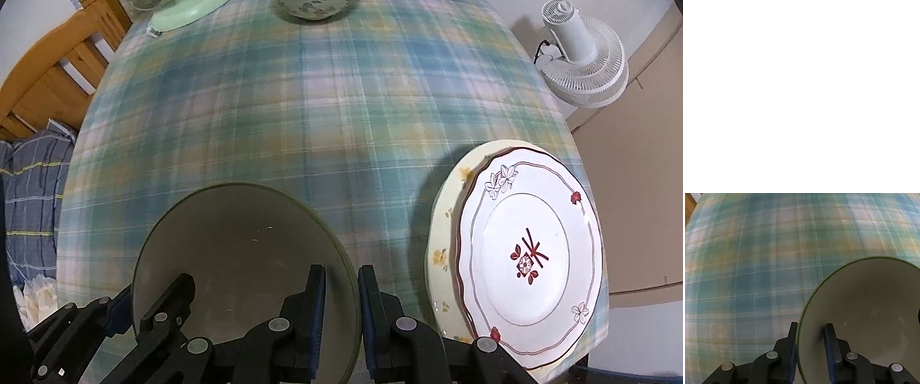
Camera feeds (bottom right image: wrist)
<question>What's the distance from my viewpoint to pixel (715, 347)?</question>
<answer>Looks like 6.7in.</answer>
<question>Give me the range from the camera to pixel (812, 219).</question>
<answer>It's 8.7in away.</answer>
<question>For this image, determine the depth of pixel (912, 381).</question>
<answer>I'd estimate 1.8in.</answer>
<question>Depth of pixel (795, 230) from the viewer?</question>
<answer>Depth: 8.5in.</answer>
<question>Not the pixel distance, the real one: how far is pixel (720, 343) from pixel (795, 230)?</question>
<answer>Somewhere around 7.8in.</answer>
<question>What's the depth of pixel (720, 343) in this frame?</question>
<answer>Pixel (720, 343) sits about 6.7in away.</answer>
<question>Is pixel (722, 309) nearer the camera than pixel (839, 382), or is it the reverse?</question>
<answer>Pixel (839, 382), by the look of it.</answer>
